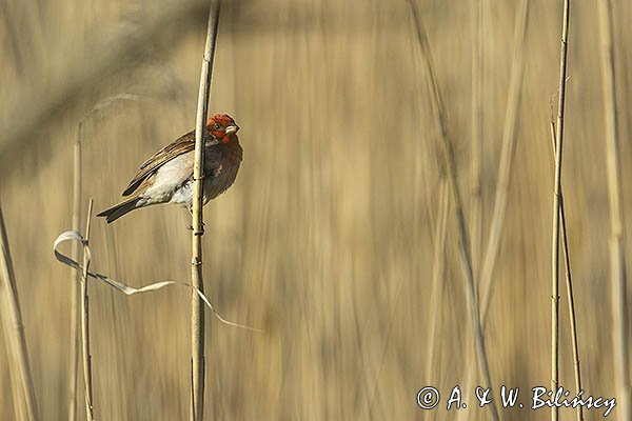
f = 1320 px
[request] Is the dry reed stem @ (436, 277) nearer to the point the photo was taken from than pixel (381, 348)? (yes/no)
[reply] yes
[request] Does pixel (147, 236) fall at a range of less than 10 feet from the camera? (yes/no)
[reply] yes
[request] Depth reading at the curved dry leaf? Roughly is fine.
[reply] 3 feet
